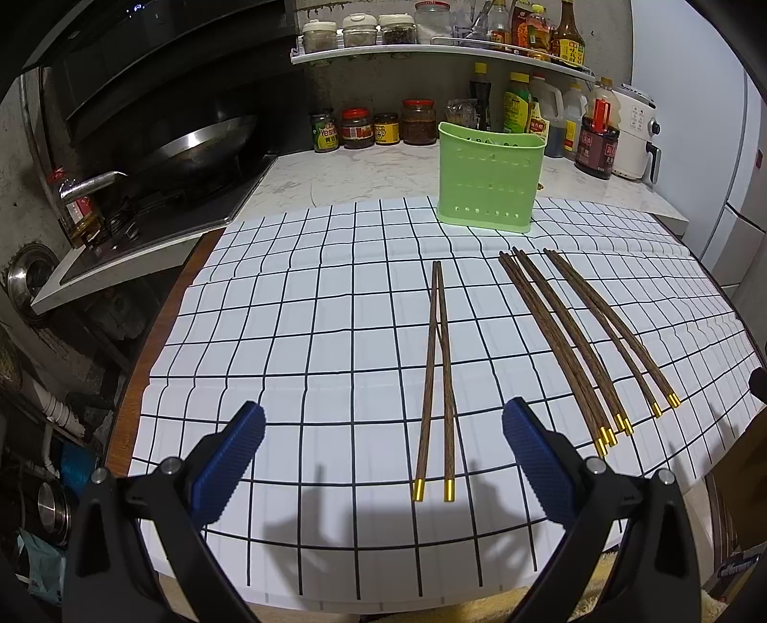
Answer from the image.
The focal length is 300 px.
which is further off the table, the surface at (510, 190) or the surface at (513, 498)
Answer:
The surface at (510, 190).
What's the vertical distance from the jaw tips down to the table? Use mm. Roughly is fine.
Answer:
Around 90 mm.
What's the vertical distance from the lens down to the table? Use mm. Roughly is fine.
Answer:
Around 210 mm.
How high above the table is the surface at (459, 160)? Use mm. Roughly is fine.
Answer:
Around 97 mm.
